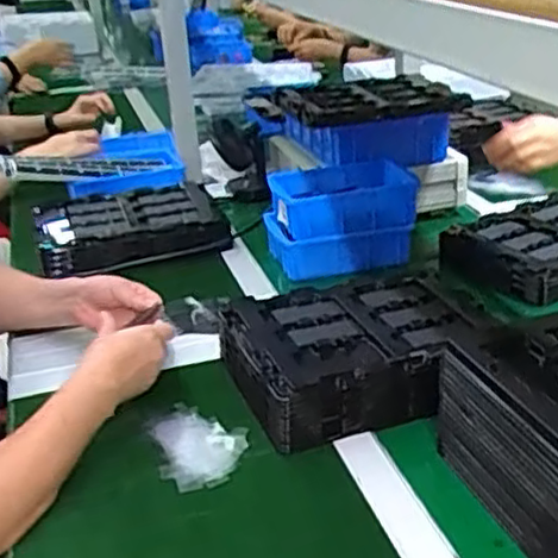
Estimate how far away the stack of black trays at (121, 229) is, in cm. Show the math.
Edge pixels: (37, 246), (223, 212)
True size ≈ 30.0 cm
Apparent size = √((223 − 37)² + (246 − 212)²) = 189 px
Focal length ≈ 800 px
Distance = focal length × true size ÷ apparent size = 800 × 30.0 ÷ 189 = 127.0 cm
